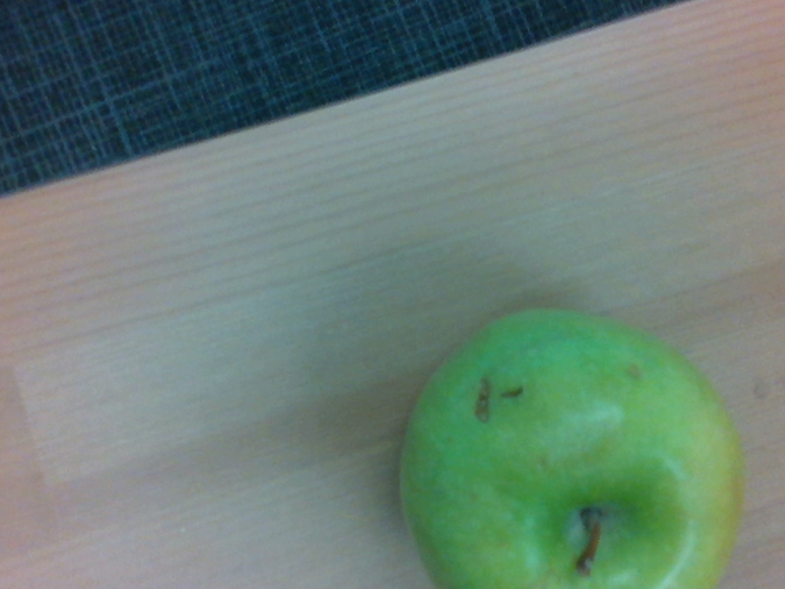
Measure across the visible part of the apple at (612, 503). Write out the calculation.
Physical size ≈ 6.2 cm
Edges: (406, 435), (733, 544)
Size in the image = √((733 − 406)² + (544 − 435)²) = 345 px
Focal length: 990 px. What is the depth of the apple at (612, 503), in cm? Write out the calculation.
Depth = focal length × physical size / size in the image = 990 × 6.2 / 345 = 17.8 cm
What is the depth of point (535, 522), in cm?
17.3
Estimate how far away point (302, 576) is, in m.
0.210
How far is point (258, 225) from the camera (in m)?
0.211
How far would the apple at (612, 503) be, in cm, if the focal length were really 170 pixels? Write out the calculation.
Depth = focal length × physical size / size in the image = 170 × 6.2 / 345 = 3.1 cm
